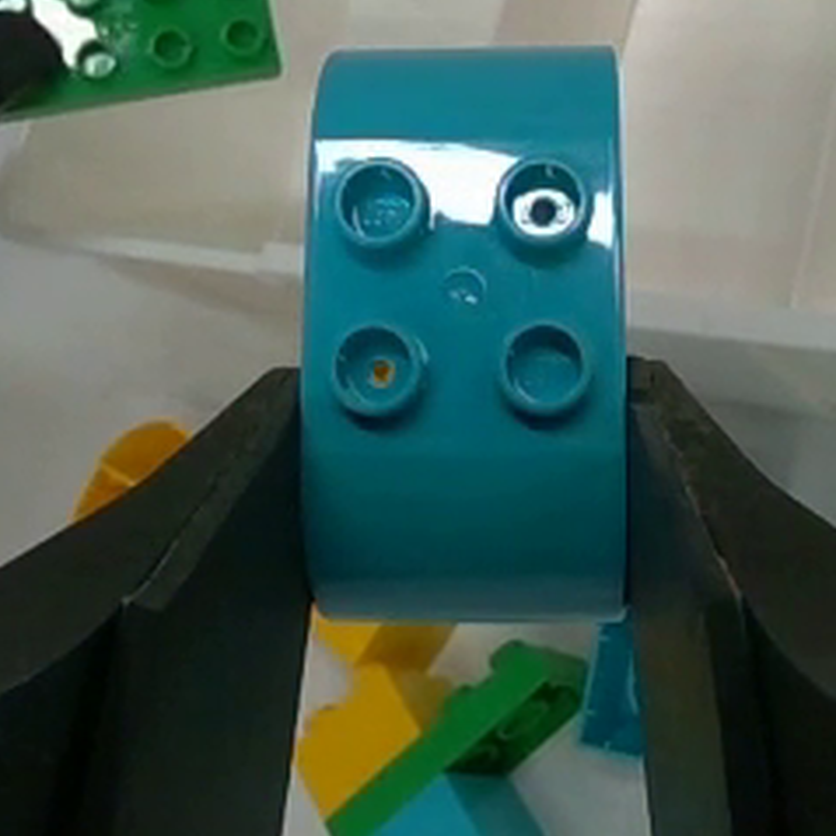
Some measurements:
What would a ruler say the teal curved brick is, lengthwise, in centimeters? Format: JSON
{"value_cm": 5.9}
